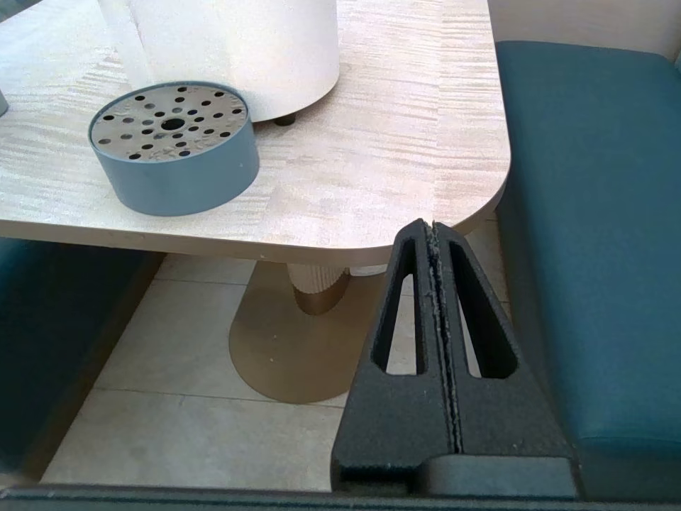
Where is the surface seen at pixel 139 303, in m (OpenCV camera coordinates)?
(-0.494, 0.118, 1.173)

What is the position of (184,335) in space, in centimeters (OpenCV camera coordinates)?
(-36.2, 18.7, 110.0)

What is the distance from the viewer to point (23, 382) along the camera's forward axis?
0.815 metres

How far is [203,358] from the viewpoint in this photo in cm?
105.3

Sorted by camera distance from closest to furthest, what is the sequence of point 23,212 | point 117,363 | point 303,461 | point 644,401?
point 23,212 < point 644,401 < point 303,461 < point 117,363

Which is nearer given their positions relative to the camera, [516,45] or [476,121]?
[476,121]

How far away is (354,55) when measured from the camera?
0.533 m

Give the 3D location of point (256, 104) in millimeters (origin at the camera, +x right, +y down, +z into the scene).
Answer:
(-74, -136, 417)

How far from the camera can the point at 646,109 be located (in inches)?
36.45

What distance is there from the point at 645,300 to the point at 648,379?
12.7 cm

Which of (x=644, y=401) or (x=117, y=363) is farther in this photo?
(x=117, y=363)

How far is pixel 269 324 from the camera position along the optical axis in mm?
1083

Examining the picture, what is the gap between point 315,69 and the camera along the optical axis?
423mm

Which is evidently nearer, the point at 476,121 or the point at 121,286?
the point at 476,121

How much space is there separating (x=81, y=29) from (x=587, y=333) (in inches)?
31.92

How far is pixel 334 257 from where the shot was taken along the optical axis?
1.093 feet

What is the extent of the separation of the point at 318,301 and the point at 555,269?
1.828ft

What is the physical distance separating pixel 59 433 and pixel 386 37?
3.057 ft

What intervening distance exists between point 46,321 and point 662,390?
0.974 meters

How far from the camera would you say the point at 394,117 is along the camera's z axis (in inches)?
16.73

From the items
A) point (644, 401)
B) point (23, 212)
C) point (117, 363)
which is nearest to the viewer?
point (23, 212)

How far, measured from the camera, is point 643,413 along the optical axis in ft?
1.629

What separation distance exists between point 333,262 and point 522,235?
1.805 ft
